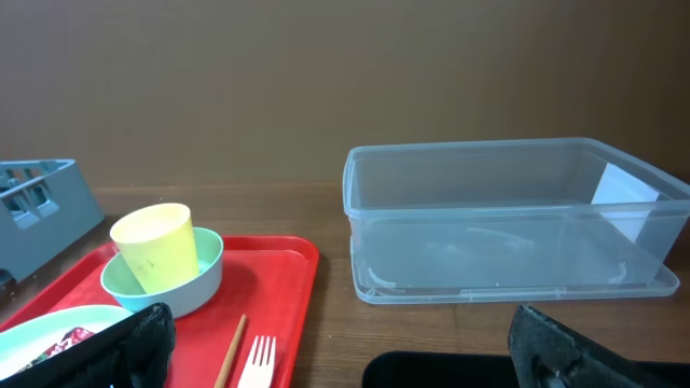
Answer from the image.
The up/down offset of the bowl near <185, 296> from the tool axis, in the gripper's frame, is 16.2 cm down.
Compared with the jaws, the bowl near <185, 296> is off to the left.
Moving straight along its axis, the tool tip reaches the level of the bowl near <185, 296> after 19.3 cm.
